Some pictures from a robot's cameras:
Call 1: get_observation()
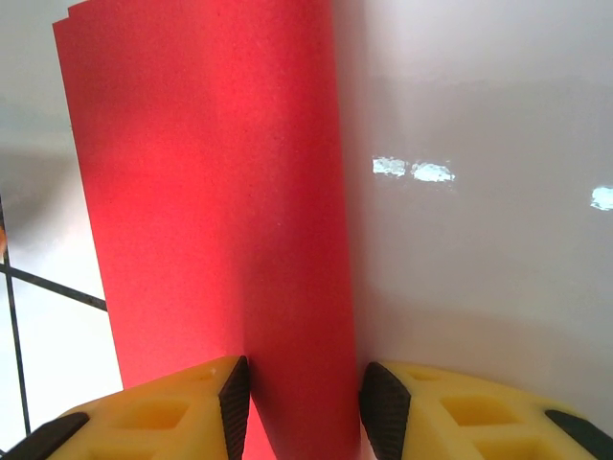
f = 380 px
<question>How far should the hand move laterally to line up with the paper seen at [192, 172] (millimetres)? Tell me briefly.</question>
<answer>Should be 29 mm left.</answer>
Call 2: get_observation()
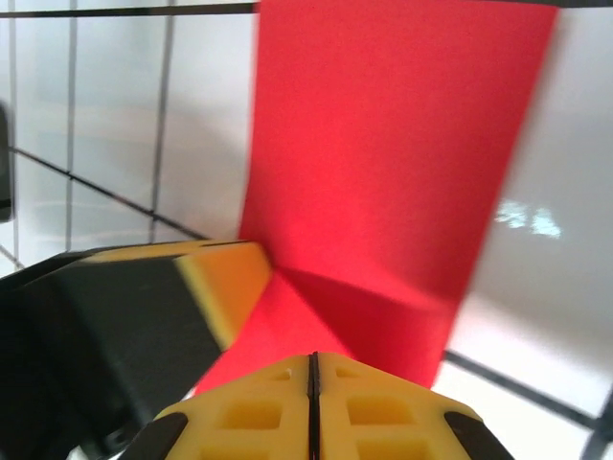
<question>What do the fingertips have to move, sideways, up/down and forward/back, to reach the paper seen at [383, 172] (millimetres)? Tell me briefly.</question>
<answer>Shift 23 mm right, 35 mm up and 51 mm forward.</answer>
